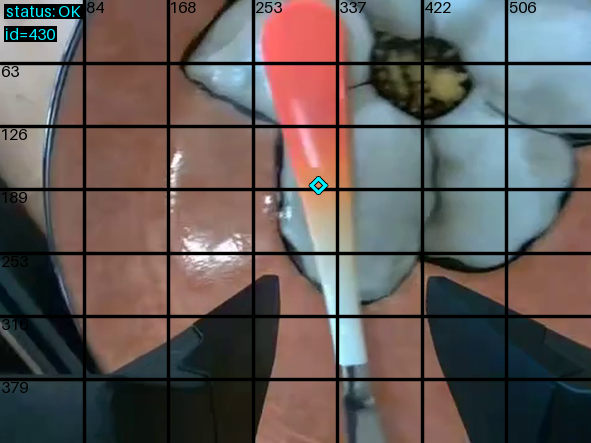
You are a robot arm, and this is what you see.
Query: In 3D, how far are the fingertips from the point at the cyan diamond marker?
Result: 0.032 meters
